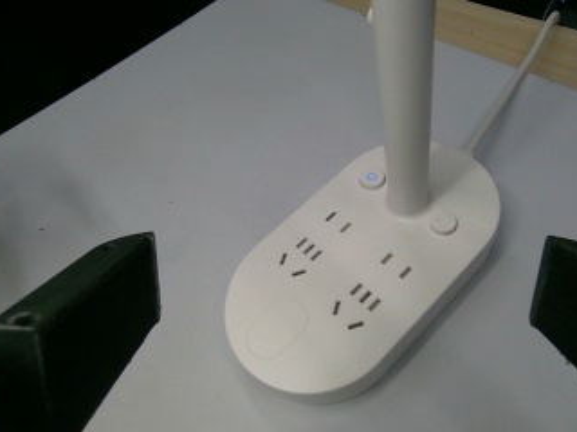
### Work out how far the thin pole at (x=402, y=99) is from the surface at (x=128, y=184). Measure in cm.
26.8 centimeters

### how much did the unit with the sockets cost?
Can't tell the price from a photo.

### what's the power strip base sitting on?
It's sitting on a plain, light grey tabletop.

### Find the distance between the surface at (x=128, y=184) and the camera. Measure in cm.
34.9 centimeters

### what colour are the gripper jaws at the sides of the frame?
They're a very dark colour, close to black with a greenish tint.

